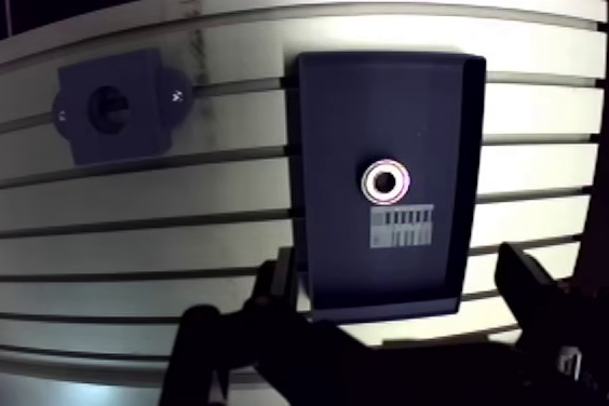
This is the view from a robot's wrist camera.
Question: please estimate depth for the dark blue shallow tray
Answer: 28.4 centimetres.

Question: Give your best guess for how wide the dark blue shallow tray is.
Answer: 13.9 centimetres.

Question: How big is the white barcode label along its longest side?
Answer: 5.1 centimetres.

Question: How far is the white barcode label from where the picture was taken?
Answer: 32.3 centimetres.

Question: What distance separates the dark blue shallow tray at (335,107) from the dark blue housing at (114,106)?
Answer: 16.3 centimetres.

